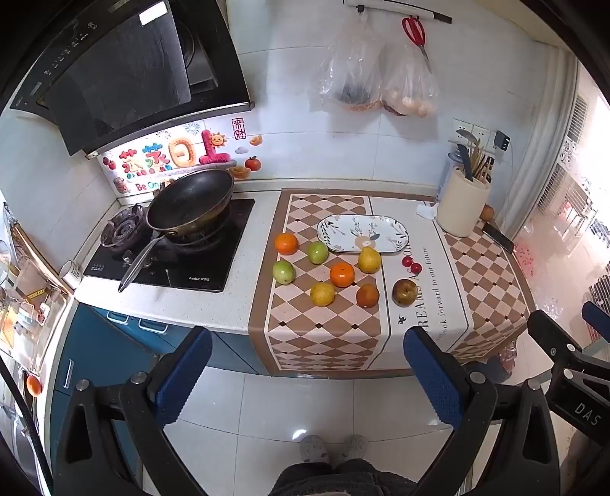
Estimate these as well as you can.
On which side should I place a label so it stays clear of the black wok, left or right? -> Right
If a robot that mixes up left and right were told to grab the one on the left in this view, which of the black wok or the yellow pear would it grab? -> The yellow pear
